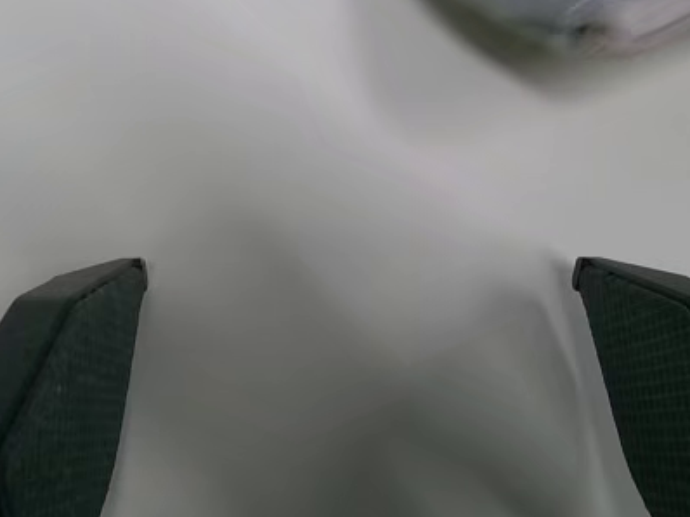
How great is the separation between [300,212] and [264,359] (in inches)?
1.00

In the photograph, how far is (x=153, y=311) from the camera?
0.332 ft

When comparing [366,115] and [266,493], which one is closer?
[266,493]

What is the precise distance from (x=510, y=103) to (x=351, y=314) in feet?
0.17

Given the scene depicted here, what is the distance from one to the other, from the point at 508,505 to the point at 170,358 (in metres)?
0.05

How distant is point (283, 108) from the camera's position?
0.399 feet

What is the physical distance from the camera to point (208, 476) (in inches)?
3.63

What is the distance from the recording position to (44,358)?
0.07 meters

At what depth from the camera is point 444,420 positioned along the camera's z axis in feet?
0.32

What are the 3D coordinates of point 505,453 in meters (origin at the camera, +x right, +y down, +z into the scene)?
(0.022, 0.027, 0.098)

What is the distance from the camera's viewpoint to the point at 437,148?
120 millimetres

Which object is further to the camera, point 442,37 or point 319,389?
point 442,37

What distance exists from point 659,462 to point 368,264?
0.05 meters

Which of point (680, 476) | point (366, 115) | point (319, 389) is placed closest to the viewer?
point (680, 476)

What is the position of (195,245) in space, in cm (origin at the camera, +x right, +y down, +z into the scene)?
(-2.4, -0.2, 10.7)

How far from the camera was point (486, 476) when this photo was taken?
0.316 ft

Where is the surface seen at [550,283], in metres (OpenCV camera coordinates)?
(0.032, 0.004, 0.109)

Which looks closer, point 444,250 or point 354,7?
point 444,250

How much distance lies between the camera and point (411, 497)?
94 mm

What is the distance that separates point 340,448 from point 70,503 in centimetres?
3.8

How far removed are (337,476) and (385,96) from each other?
6.7cm

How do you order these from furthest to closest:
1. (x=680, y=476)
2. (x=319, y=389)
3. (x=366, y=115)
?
(x=366, y=115) → (x=319, y=389) → (x=680, y=476)

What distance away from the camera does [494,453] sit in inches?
3.84
